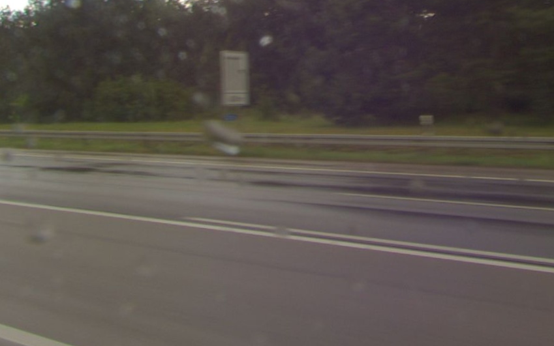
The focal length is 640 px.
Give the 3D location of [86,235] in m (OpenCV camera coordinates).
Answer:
(-2.29, 0.71, 8.26)

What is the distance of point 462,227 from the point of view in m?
8.16

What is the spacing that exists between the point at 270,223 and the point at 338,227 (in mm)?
948

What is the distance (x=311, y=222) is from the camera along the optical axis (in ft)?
28.9

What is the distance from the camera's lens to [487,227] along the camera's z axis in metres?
8.02

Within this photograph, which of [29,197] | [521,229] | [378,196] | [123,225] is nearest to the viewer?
[521,229]

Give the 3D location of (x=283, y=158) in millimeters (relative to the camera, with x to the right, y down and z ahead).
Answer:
(247, -473, 21009)

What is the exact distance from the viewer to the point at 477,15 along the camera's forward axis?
27628 mm

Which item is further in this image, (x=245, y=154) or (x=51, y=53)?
(x=51, y=53)

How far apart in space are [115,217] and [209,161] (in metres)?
10.5

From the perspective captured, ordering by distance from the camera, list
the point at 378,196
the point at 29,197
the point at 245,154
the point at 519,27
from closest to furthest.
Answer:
1. the point at 378,196
2. the point at 29,197
3. the point at 245,154
4. the point at 519,27

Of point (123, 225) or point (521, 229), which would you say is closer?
point (521, 229)

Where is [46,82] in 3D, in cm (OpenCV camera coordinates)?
(-1599, -619, 4669)

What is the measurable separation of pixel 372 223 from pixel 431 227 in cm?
80

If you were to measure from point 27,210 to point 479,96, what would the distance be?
26641 millimetres

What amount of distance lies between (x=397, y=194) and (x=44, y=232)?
19.0ft

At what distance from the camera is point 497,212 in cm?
919

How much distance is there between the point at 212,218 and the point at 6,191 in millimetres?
5452

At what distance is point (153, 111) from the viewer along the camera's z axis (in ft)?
139

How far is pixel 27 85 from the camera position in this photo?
47891mm

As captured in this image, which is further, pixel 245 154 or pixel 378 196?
pixel 245 154

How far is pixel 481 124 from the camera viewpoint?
93.6 ft

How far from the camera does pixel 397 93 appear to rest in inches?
1144
